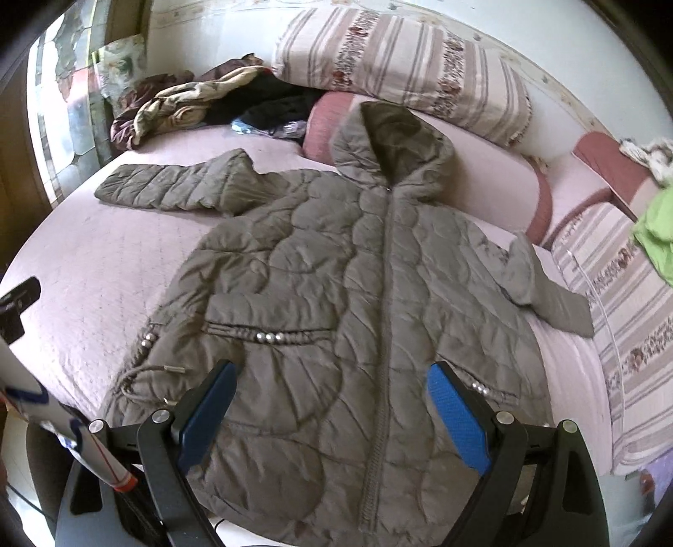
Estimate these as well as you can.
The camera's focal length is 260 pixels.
- How far away from the viewer does the surface at (520,152) sit? In inches, please. Tell me briefly.
- Estimated at 24.7in.
- Estimate the camera's range to the surface at (494,218). In inches, please. Tell me briefly.
- Depth: 25.2in.
- How do the surface at (160,468) and the surface at (316,163) compare, which is closer to the camera? Answer in a sentence.
- The surface at (160,468) is closer.
- Measured from the camera, is the surface at (285,375) farther than the surface at (345,325)? Answer yes or no.
- no
